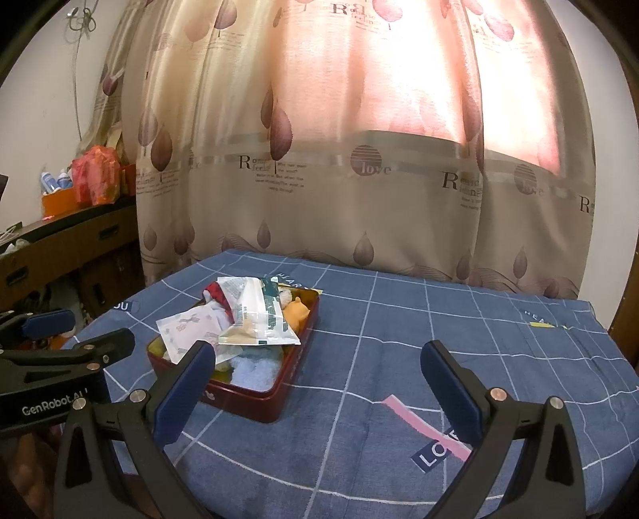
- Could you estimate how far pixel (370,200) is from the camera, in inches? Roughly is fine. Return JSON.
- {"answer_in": 22}
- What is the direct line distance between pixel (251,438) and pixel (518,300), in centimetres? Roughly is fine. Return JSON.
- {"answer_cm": 66}
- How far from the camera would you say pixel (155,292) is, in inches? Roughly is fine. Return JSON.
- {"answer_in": 17}
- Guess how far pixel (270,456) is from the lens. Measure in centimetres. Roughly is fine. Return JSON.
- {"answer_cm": 18}
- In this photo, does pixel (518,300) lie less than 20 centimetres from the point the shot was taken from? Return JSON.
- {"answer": false}
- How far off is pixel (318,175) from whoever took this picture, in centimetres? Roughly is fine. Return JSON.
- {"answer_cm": 55}
